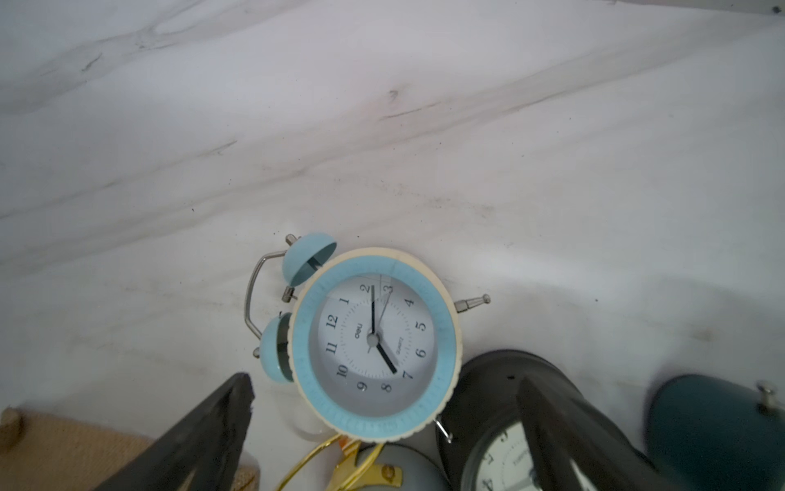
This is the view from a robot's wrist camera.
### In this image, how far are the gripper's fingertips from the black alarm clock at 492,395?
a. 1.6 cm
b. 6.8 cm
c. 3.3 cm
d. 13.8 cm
b

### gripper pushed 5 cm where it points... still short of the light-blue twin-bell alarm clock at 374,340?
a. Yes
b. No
b

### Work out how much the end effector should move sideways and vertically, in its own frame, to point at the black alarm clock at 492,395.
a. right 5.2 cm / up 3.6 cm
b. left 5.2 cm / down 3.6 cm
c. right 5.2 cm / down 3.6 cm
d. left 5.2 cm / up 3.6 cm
c

